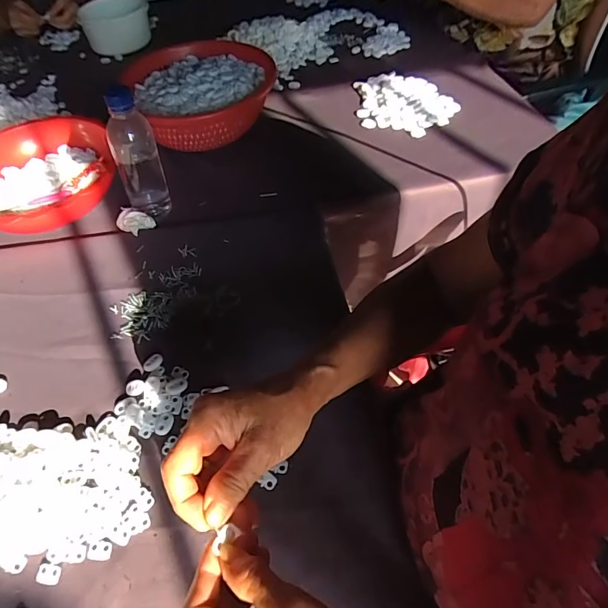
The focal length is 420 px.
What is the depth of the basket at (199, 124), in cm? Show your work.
Edges: (120, 80), (276, 80)
Real size ≈ 26.5 cm
Size in pixels = 276 - 120 = 156 px
Depth = focal length * real size / size in pixels = 420 * 26.5 / 156 = 71.3 cm
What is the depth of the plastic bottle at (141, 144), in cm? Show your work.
Edges: (113, 86), (157, 220)
Real size ≈ 18.9 cm
Size in pixels = sqrt((157 - 113)^2 + (220 - 86)^2) = 141 px
Depth = focal length * real size / size in pixels = 420 * 18.9 / 141 = 56.3 cm
